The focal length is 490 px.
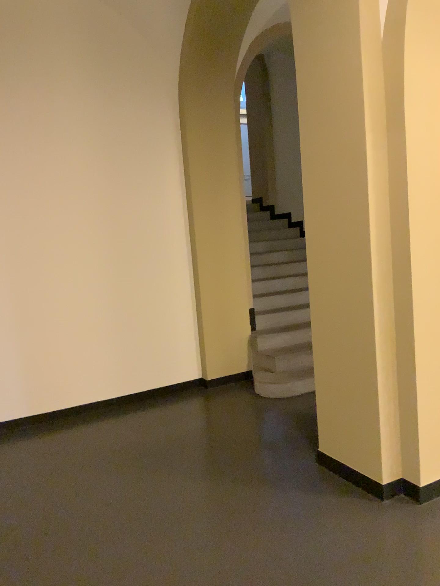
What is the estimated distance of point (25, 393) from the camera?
4.22 metres

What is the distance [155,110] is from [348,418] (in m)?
3.34

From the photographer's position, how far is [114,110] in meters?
4.47

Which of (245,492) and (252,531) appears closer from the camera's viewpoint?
(252,531)

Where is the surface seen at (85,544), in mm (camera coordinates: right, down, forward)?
(-664, 1279, 2414)

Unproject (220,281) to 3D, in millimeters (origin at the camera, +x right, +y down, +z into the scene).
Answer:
(10, -51, 4930)

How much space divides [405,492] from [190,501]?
117 cm

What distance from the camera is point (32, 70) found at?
13.5 feet

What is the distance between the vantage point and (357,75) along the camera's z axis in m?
2.48

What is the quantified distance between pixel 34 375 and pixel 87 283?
36.0 inches

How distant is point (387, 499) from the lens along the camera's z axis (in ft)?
8.54

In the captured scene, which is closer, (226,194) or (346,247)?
(346,247)

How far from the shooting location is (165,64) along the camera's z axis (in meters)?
4.62

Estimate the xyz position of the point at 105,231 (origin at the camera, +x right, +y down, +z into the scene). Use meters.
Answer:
(-1.04, -0.51, 4.48)

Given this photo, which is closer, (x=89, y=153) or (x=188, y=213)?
(x=89, y=153)

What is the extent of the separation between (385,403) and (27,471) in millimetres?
2364

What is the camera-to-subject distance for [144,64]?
4.54m

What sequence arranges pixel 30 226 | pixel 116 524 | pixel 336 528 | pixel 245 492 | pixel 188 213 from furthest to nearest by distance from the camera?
pixel 188 213
pixel 30 226
pixel 245 492
pixel 116 524
pixel 336 528

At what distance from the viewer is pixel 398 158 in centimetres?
247

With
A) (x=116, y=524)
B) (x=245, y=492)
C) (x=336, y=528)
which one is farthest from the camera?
(x=245, y=492)

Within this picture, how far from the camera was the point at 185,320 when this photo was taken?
4.89 meters

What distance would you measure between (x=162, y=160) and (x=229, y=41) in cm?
126

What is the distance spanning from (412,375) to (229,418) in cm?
183
